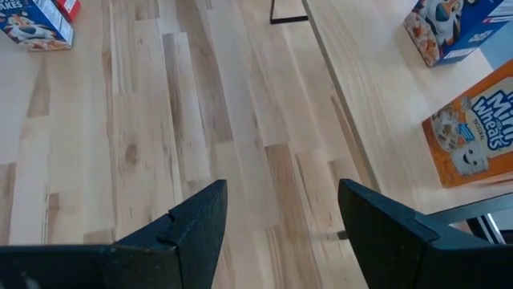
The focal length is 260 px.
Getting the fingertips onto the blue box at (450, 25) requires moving 0.18 meters to the right, 0.08 meters up and 0.20 meters forward.
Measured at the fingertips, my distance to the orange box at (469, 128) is 0.20 meters.
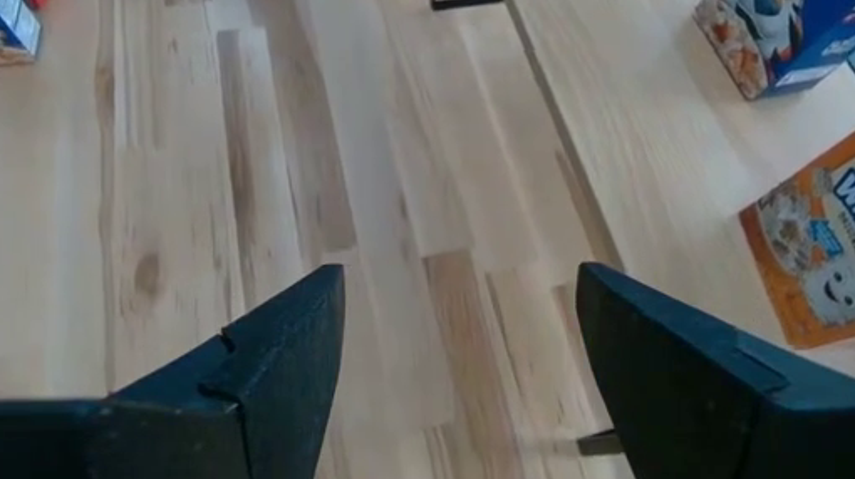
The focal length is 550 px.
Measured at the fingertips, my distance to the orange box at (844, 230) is 0.20 meters.
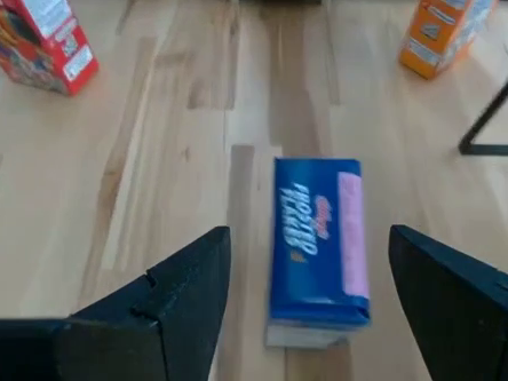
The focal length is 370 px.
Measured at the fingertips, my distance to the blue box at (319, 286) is 0.04 meters.
